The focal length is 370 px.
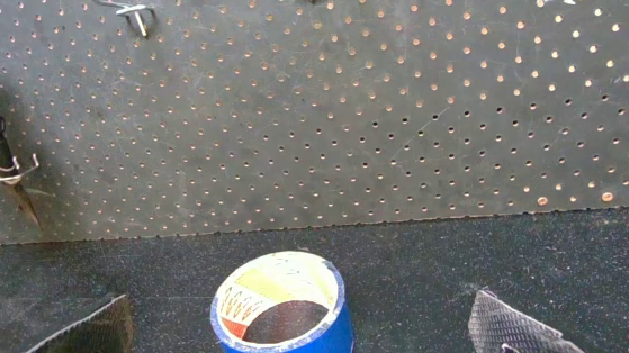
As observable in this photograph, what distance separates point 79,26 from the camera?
0.33 metres

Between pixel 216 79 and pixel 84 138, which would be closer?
pixel 216 79

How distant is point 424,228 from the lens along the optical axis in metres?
0.36

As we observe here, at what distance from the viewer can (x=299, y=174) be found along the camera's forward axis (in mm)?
364

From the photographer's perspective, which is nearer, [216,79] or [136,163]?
[216,79]

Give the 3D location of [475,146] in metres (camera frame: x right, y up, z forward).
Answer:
(0.140, 0.026, 0.326)

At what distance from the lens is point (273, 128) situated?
34.7cm

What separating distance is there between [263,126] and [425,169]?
0.15 m

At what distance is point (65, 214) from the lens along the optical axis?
1.412 ft

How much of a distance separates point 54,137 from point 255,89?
238 millimetres

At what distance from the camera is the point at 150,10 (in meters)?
0.32

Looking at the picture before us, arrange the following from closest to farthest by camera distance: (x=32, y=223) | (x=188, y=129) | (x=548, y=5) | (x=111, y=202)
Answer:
(x=548, y=5)
(x=188, y=129)
(x=111, y=202)
(x=32, y=223)

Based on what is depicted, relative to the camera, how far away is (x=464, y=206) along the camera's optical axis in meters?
0.35

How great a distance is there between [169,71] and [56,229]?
26.9cm

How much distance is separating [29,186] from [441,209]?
1.519ft

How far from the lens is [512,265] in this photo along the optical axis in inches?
11.73

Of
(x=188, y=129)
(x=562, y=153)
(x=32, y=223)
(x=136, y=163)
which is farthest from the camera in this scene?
(x=32, y=223)

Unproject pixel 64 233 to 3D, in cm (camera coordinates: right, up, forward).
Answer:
(-31.0, -7.1, 44.2)

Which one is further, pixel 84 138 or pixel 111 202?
pixel 111 202

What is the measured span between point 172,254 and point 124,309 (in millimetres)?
320

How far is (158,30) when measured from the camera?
32.3cm

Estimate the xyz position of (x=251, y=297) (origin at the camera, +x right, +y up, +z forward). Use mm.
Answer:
(-48, -92, 276)

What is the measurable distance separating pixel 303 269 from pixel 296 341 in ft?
0.24
